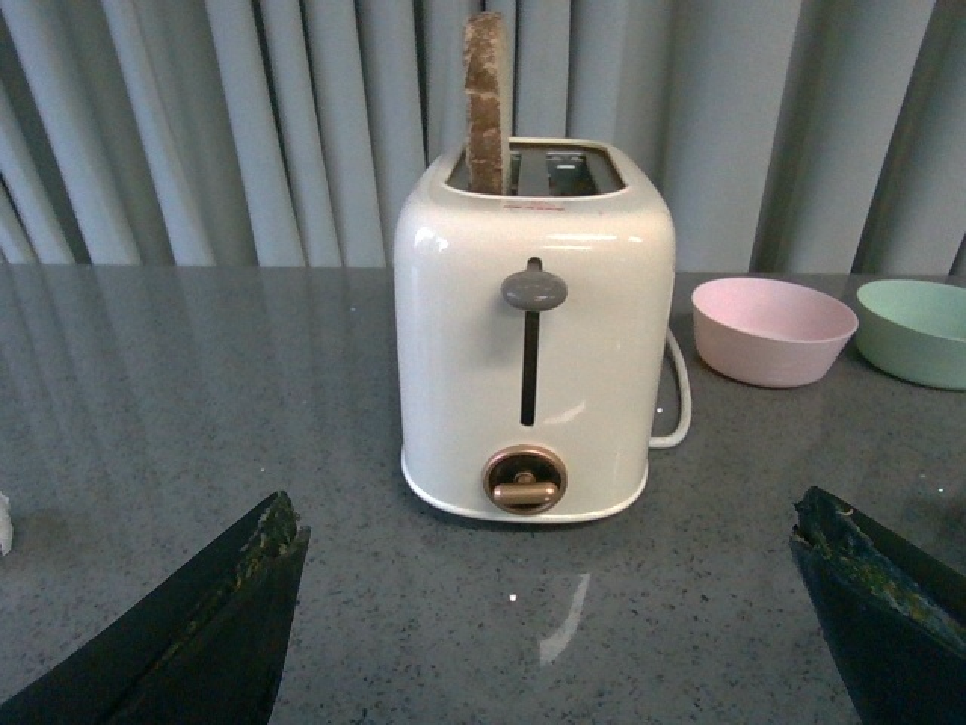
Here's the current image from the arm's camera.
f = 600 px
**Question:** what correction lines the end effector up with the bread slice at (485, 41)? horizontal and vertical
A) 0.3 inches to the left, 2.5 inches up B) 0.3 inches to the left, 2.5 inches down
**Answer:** A

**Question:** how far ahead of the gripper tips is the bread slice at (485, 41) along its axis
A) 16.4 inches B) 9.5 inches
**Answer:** B

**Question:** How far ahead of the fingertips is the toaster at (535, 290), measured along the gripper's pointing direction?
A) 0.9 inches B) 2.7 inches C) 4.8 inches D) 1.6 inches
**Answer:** C

